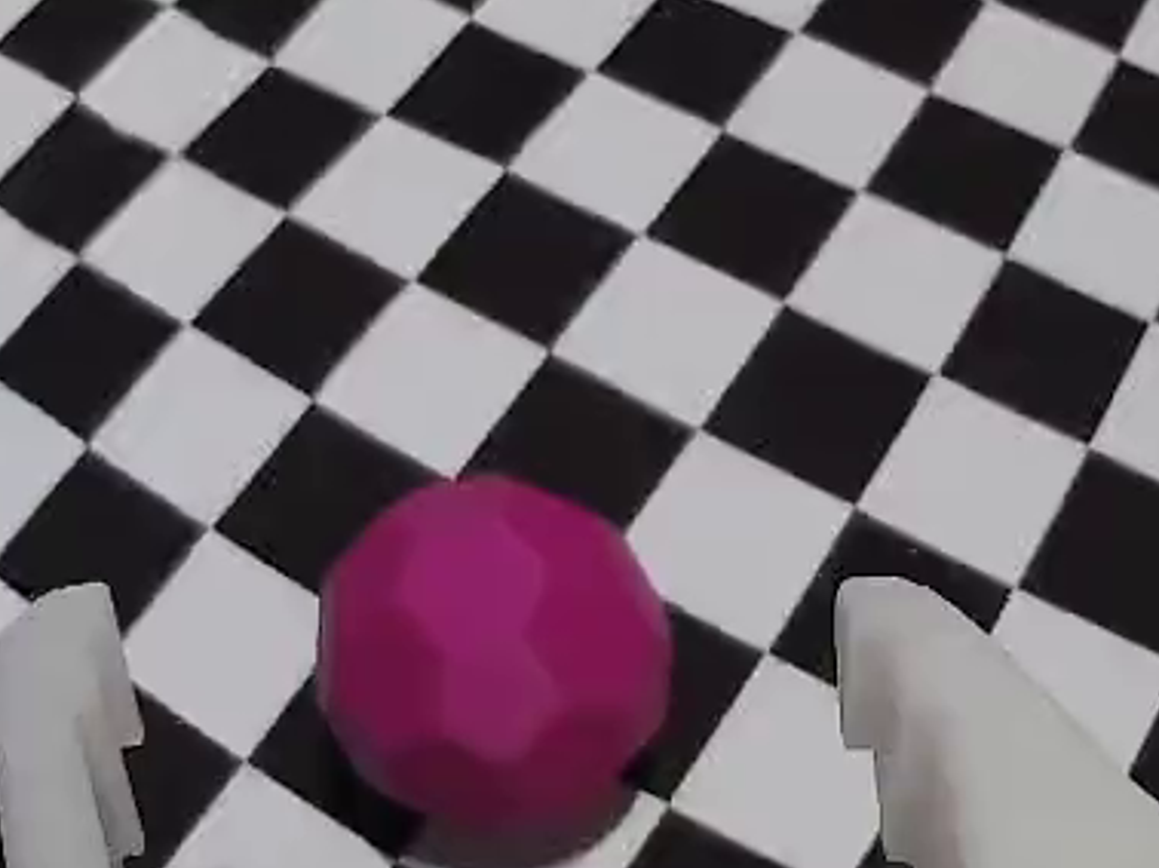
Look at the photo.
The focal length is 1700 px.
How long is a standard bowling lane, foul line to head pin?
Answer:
60 feet (about 18.3 m)
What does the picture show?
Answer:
A faceted magenta ball sits between two pale gripper fingers on a black and white checkered surface.
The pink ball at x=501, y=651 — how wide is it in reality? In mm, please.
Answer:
33 millimeters
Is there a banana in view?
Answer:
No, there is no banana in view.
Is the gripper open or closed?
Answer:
The gripper is open.
